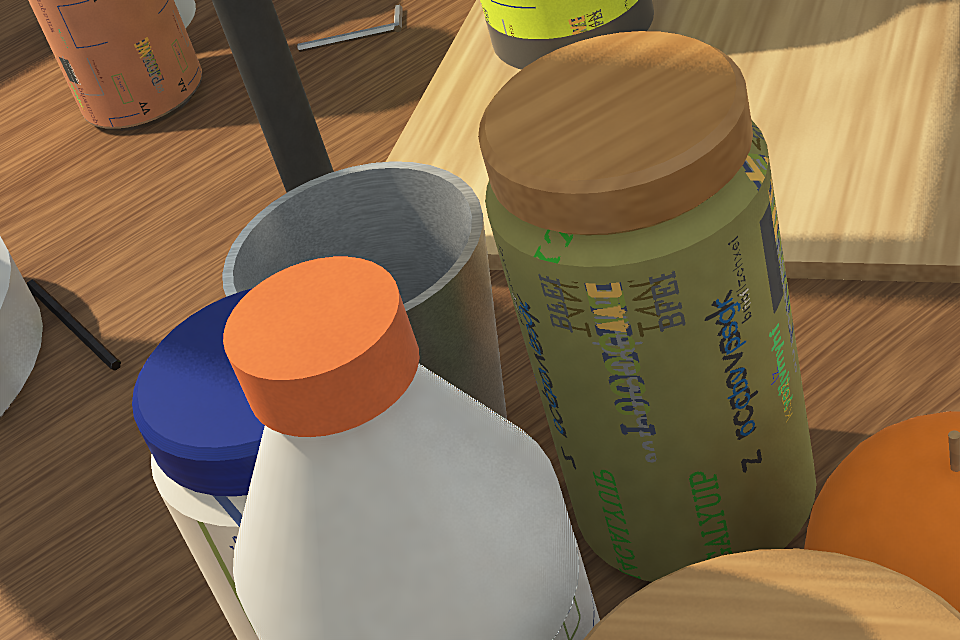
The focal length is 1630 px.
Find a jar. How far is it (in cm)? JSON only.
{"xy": [652, 297], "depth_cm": 35.5}
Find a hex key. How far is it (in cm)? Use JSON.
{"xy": [356, 34], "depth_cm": 67.9}
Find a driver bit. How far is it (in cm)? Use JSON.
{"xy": [74, 325], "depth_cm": 57.0}
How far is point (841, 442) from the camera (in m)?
0.451
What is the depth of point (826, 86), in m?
0.566
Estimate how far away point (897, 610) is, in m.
0.269
